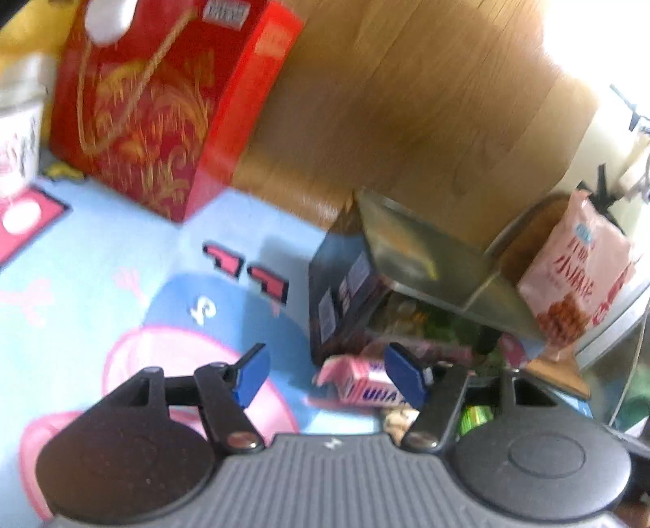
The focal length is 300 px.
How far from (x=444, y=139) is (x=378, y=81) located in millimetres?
94

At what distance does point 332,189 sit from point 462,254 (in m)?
0.162

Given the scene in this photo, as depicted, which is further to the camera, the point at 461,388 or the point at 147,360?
the point at 147,360

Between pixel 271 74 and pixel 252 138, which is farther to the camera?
pixel 252 138

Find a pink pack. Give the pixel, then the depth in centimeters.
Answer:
(365, 385), 16.1 centimeters

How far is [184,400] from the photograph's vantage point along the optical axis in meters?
0.081

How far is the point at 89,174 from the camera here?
184 millimetres

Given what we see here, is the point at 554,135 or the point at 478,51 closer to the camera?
the point at 478,51

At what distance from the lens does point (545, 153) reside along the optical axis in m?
0.274

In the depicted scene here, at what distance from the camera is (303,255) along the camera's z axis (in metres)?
0.268

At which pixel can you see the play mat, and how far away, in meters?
[121, 260], 0.161 meters

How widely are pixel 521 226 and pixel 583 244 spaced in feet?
0.326

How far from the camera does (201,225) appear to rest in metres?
0.227

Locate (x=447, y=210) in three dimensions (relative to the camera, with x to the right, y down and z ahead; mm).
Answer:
(143, -86, 353)

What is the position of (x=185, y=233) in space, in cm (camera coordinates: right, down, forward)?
(-11.3, -3.5, 21.2)

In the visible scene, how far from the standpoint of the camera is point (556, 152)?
26.9 cm

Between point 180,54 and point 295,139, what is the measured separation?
0.550 feet

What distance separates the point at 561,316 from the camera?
34.0 cm

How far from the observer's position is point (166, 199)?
0.199m
